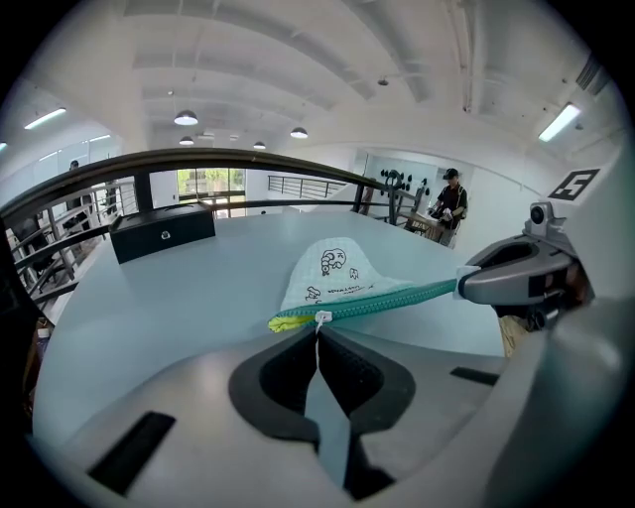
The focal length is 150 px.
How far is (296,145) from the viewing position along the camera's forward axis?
16.652 feet

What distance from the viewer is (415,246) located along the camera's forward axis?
1.746 feet

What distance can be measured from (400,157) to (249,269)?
568.4 cm

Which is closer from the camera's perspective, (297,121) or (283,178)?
(297,121)

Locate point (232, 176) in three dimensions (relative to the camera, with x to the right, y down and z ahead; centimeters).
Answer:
(-341.5, -318.0, 525.2)

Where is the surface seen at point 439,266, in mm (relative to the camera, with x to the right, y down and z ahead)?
(382, 39, 394)

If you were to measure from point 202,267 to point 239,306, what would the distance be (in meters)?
0.130

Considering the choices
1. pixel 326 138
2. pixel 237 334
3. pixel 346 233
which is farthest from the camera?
pixel 326 138

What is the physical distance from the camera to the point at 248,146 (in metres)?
4.744

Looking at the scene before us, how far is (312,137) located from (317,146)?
41.0cm

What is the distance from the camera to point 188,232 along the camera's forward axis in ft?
0.978

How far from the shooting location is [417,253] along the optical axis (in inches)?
18.29

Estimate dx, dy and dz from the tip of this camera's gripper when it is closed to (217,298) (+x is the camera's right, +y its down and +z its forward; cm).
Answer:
(-15.1, 1.0, 8.0)

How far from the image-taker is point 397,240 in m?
0.556

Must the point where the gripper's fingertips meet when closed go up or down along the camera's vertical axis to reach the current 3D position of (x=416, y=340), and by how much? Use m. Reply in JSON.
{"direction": "down", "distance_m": 0.062}

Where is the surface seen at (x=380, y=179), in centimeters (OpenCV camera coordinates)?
(228.8, -270.0, 483.7)

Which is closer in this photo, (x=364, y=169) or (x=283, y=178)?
(x=364, y=169)

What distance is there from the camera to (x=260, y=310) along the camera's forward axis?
18.7 centimetres

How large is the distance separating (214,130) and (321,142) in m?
3.618

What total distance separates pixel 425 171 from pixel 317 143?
372.1 cm

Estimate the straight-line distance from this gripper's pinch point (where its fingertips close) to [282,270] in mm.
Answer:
185

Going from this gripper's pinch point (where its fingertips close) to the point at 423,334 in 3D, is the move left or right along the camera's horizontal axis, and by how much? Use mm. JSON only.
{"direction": "right", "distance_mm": 142}

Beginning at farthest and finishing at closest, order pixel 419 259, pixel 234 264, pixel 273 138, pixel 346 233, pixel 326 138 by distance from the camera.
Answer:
1. pixel 273 138
2. pixel 326 138
3. pixel 346 233
4. pixel 419 259
5. pixel 234 264

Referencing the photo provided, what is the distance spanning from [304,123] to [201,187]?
4481 mm

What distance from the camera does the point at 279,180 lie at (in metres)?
6.079

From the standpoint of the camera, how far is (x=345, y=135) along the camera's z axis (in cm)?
389.4

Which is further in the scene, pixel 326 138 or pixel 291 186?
pixel 291 186
